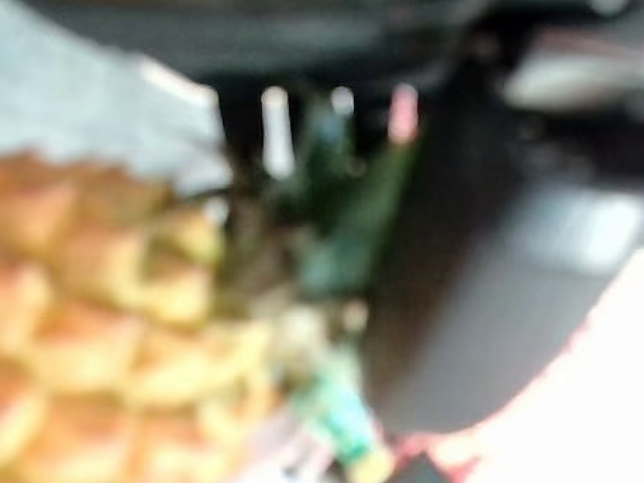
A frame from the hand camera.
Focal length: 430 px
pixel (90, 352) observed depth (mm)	100
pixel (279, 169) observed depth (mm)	115
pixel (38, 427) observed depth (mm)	87
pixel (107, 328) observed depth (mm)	103
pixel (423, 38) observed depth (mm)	62
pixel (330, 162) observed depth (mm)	116
